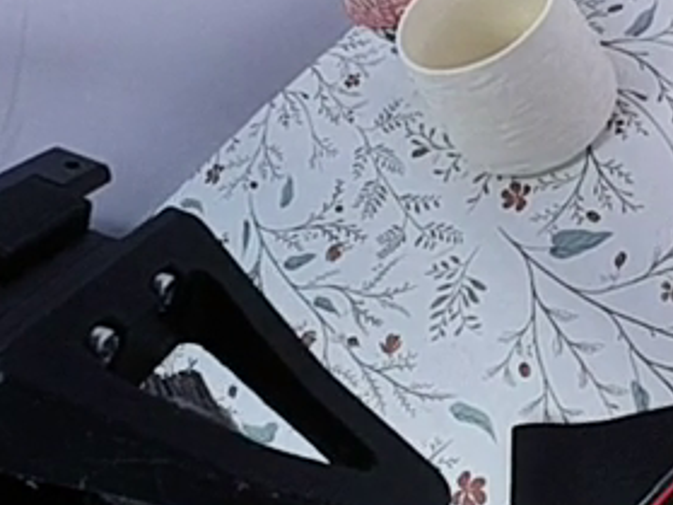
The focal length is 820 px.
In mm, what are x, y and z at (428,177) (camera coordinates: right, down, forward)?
(54, -44, 483)

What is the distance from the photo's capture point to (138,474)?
11.8 cm

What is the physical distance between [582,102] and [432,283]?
125 mm

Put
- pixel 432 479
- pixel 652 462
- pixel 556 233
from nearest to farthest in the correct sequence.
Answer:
pixel 432 479
pixel 652 462
pixel 556 233

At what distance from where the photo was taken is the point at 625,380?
1.150 feet

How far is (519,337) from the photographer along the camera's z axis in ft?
1.290

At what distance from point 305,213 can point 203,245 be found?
1.217 feet

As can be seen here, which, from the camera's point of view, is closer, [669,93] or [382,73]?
[669,93]

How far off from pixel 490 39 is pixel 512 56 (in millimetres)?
70

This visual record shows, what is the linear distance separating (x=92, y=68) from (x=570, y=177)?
376 mm

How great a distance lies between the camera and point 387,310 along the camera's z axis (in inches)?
17.69

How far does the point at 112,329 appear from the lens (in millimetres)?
131

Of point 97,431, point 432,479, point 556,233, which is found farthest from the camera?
point 556,233

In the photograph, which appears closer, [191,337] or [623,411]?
[191,337]

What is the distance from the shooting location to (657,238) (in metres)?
0.378

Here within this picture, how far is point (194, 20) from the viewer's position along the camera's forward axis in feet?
2.040

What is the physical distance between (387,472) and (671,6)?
1.346ft

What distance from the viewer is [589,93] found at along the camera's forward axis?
16.16 inches

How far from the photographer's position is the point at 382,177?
0.504 meters

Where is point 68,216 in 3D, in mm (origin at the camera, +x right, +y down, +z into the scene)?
(-48, -7, 142)

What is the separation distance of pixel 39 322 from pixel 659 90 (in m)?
0.387

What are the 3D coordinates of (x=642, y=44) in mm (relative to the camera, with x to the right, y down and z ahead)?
(175, -123, 444)

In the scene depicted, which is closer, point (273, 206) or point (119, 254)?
point (119, 254)
